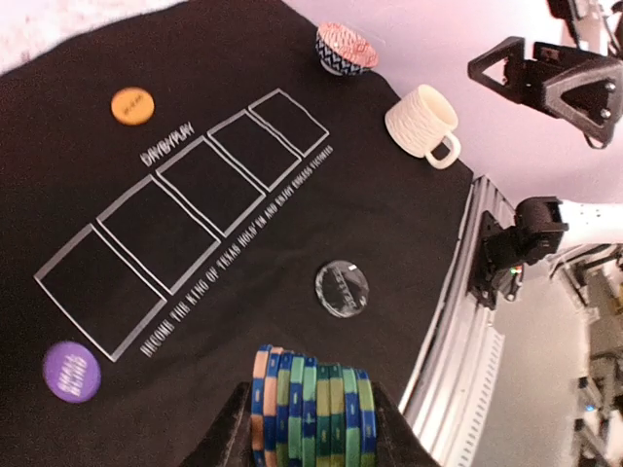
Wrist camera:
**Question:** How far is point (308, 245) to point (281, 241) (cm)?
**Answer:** approx. 3.0 centimeters

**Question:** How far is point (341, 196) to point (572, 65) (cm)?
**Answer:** approx. 29.4 centimeters

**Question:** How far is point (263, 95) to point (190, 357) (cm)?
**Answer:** approx. 33.3 centimeters

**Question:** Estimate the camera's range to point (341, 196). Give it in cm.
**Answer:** approx. 40.4 centimeters

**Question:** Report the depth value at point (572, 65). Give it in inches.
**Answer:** approx. 7.3 inches

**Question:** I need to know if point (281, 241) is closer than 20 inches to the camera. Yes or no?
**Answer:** yes

